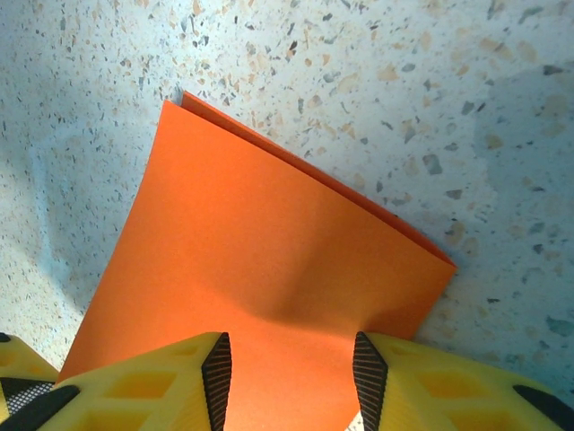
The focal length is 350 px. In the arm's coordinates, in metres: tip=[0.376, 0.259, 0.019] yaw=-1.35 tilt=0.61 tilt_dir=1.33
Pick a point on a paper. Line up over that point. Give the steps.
Paper: at (260, 242)
Going straight down, the gripper lands at: (307, 336)
Gap right in the picture ≈ -0.016 m
Gap up in the picture ≈ 0.026 m
Picture right, in the arm's axes = (cos(yaw), sin(yaw)) = (cos(-1.35), sin(-1.35)) = (0.219, -0.976)
Picture up, in the arm's axes = (-sin(yaw), cos(yaw)) = (0.976, 0.219)
Move = gap right × picture right + gap up × picture up = -0.016 × (0.219, -0.976) + 0.026 × (0.976, 0.219) = (0.022, 0.021) m
New position = tip + move = (0.376, 0.259) + (0.022, 0.021) = (0.398, 0.280) m
Length of the move = √(0.022² + 0.021²) = 0.030 m
Already lined up (within 0.02 m)? 0.030 ≥ 0.02, so no
